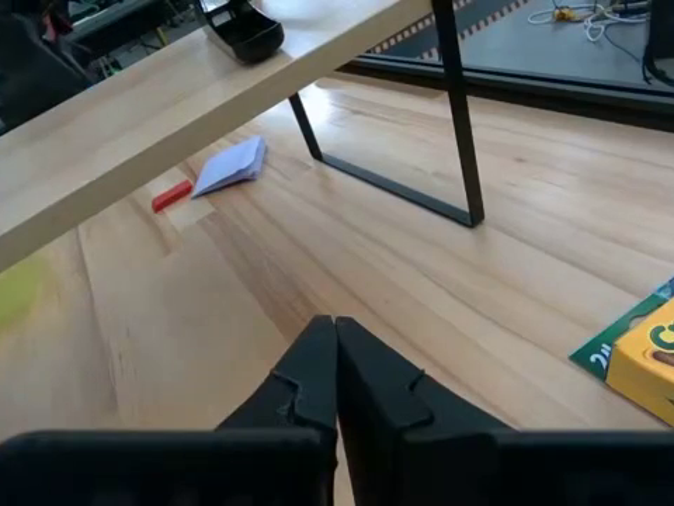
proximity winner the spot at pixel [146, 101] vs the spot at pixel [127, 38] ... The spot at pixel [146, 101].
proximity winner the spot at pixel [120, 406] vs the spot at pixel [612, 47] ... The spot at pixel [120, 406].
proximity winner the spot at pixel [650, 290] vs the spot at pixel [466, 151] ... The spot at pixel [650, 290].
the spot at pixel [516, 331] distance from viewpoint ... 22 cm.
